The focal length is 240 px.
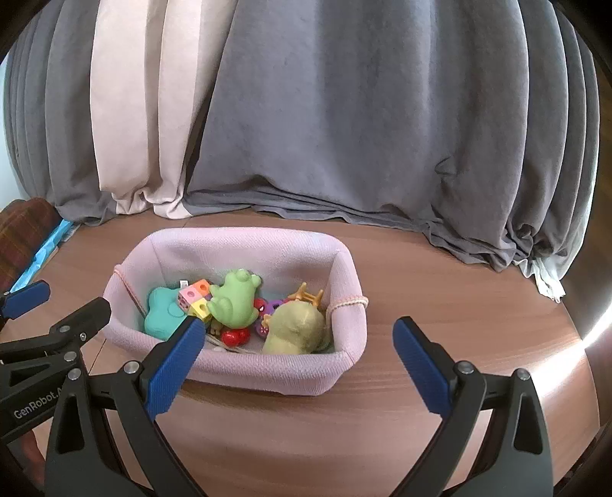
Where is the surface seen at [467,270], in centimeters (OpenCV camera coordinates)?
(33.9, 4.3, 38.3)

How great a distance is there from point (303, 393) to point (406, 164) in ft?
1.258

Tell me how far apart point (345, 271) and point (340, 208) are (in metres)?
0.313

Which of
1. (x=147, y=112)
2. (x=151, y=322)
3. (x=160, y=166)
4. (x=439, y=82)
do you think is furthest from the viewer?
(x=160, y=166)

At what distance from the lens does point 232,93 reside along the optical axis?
0.298m

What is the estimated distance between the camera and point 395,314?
30.6 centimetres

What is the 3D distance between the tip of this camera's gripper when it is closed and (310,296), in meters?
0.099

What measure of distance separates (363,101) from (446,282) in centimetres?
35.1

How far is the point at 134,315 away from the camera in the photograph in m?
0.200

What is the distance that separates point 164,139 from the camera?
1.151 ft

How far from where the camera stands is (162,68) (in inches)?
10.02

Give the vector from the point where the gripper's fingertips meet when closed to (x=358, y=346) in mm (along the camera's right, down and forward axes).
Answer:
(42, 33, 25)

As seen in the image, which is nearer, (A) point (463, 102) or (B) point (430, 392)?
(B) point (430, 392)

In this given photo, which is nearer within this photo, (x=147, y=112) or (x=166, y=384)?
(x=166, y=384)

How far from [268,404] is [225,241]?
180 mm

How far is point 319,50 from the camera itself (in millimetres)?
296

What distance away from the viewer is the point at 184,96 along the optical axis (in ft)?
1.000

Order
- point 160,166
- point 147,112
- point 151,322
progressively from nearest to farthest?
point 151,322, point 147,112, point 160,166

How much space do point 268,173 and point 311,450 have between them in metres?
0.423

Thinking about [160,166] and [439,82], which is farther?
[160,166]

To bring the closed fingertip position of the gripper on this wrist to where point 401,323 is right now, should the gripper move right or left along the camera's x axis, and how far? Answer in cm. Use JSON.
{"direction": "right", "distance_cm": 4.6}

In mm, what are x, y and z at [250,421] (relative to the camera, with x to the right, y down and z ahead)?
(-49, 175, 188)

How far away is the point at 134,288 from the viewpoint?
198mm

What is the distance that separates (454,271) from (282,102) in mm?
437

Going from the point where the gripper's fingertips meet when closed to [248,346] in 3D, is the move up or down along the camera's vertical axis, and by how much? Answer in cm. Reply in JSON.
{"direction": "down", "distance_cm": 7.1}

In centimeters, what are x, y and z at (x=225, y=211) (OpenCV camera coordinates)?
(-16.4, -8.3, 49.7)

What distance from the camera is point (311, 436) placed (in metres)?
0.179
